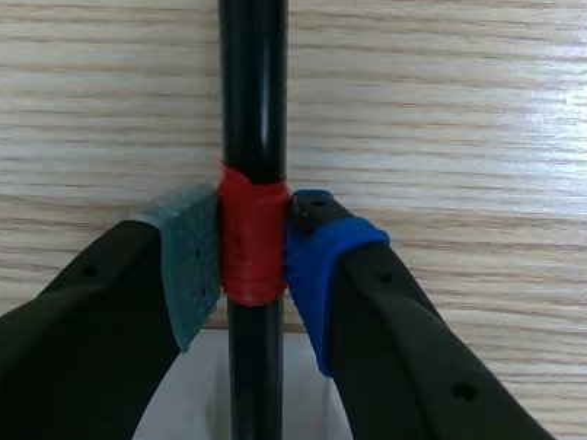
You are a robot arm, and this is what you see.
Query: Is the surface at (51, 127) nearer the camera than the black rod at (254, 22) is? Reply YES or NO.
Result: NO
Query: Is the surface at (364, 134) nearer than 200 millimetres to the camera or not? Reply YES or NO.
Result: YES
Query: Work out how far the surface at (69, 40) is from the camera's viewpoint. (in mm) No need to be exact.
Result: The camera depth at the surface at (69, 40) is 121 millimetres.
